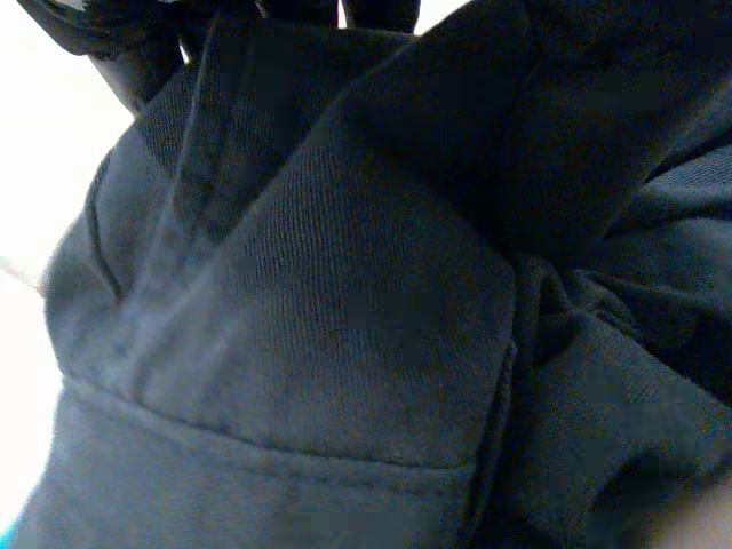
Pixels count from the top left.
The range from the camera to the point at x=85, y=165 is 49.5 centimetres.
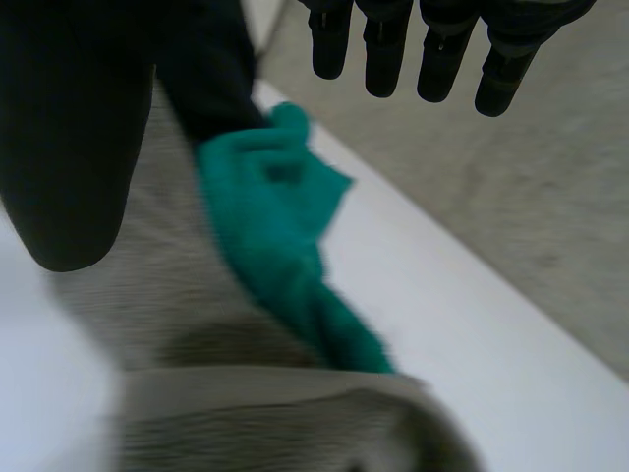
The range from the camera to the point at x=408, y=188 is 76.7 centimetres.
